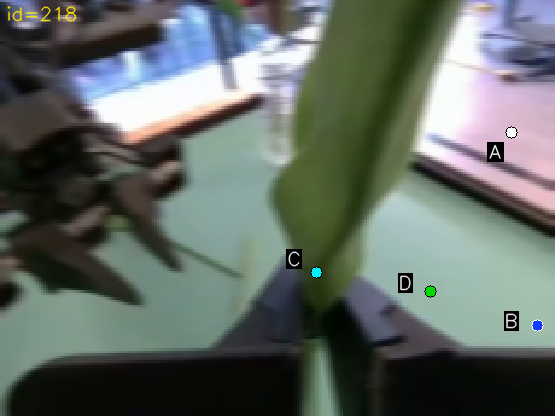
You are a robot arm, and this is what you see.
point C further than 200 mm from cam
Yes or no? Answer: no
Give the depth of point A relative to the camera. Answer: 2171 mm
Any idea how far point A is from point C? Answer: 2545 mm
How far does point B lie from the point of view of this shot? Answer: 296 mm
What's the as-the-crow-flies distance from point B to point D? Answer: 84 mm
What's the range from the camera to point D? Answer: 338 mm
